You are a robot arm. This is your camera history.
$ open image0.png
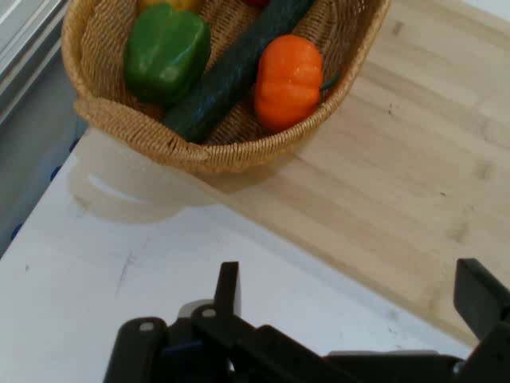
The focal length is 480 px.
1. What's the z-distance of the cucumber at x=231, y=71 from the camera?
Roughly 446 mm
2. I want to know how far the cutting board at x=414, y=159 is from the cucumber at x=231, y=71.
Roughly 194 mm
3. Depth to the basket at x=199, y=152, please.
Roughly 375 mm
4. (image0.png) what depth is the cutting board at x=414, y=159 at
Roughly 467 mm
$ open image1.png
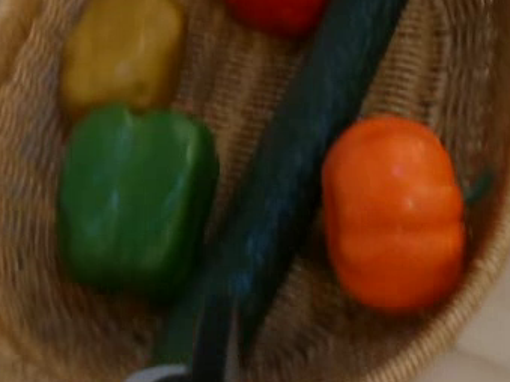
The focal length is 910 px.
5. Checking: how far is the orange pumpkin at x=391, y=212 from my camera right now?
Roughly 364 mm
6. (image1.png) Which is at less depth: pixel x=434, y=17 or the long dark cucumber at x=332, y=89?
The long dark cucumber at x=332, y=89
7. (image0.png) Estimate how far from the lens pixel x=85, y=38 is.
Roughly 453 mm
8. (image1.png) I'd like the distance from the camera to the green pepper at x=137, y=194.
Roughly 402 mm
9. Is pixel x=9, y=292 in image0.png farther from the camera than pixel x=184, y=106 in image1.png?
No
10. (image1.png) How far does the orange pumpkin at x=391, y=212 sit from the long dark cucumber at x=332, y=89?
Roughly 86 mm
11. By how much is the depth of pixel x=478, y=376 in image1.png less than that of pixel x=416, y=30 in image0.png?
128 mm
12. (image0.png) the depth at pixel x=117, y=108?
Roughly 376 mm
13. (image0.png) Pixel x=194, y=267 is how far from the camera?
Roughly 412 mm
